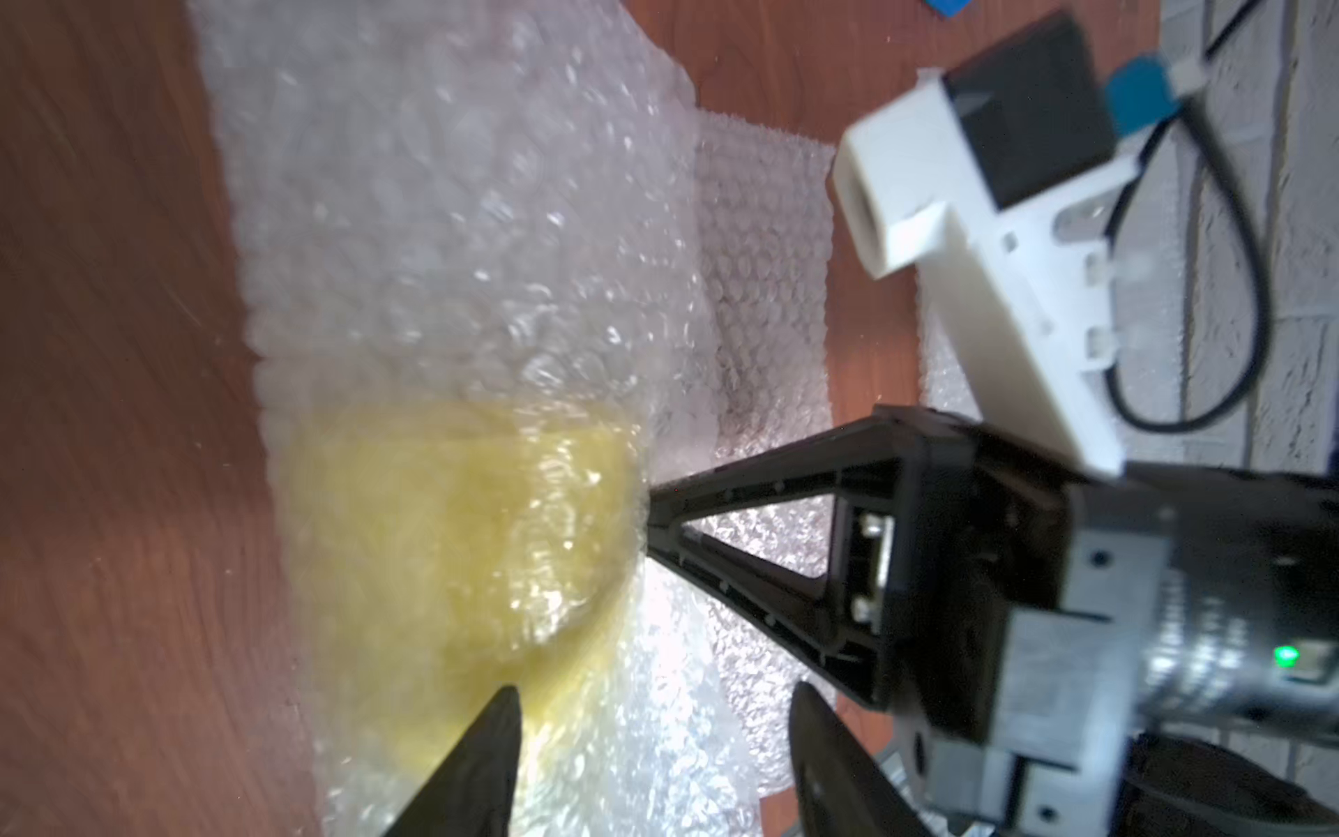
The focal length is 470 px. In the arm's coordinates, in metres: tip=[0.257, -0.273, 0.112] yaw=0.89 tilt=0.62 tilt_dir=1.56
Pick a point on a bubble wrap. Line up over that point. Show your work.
Bubble wrap: pixel (764, 207)
Where the gripper would land: (540, 544)
Gap right in the image ≈ 0.102 m
Gap up in the image ≈ 0.129 m
Image right, in the arm's axes = (cos(yaw), sin(yaw)) = (cos(0.89), sin(0.89)) = (0.629, 0.777)
Image up, in the arm's axes = (-sin(yaw), cos(yaw)) = (-0.777, 0.629)
Move = gap right · image right + gap up · image up = 0.102 · (0.629, 0.777) + 0.129 · (-0.777, 0.629) = (-0.036, 0.160) m
New position = tip + move = (0.257, -0.273) + (-0.036, 0.160) = (0.221, -0.113) m
Distance to move = √((-0.036)² + 0.160²) = 0.164 m
Lined up before the move (within 0.02 m)? 0.164 ≥ 0.02, so no
